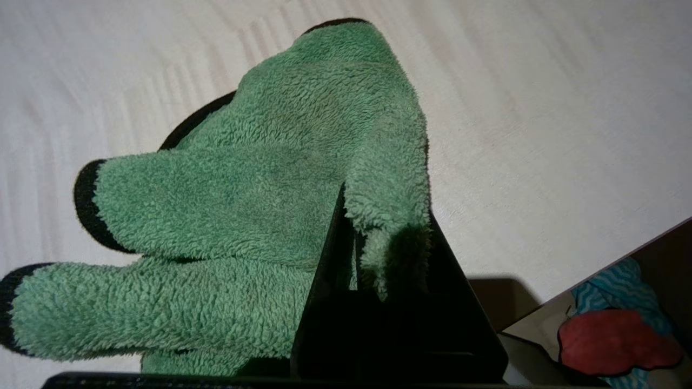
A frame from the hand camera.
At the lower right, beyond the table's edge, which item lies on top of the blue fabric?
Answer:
A red or pinkish cloth lies on top of the blue fabric.
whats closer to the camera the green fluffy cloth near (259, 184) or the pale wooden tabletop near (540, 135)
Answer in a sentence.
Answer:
I'd say the green fluffy cloth.
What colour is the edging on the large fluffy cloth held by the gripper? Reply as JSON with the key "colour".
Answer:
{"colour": "black"}
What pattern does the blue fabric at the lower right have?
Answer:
It has a wavy striped pattern in lighter and darker blue.
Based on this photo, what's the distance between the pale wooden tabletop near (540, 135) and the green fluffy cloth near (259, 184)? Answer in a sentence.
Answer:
I'd say 13.2cm.
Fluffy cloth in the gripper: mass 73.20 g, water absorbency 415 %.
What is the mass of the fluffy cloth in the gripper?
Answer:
The fluffy cloth in the gripper has a mass of 73.20 g.
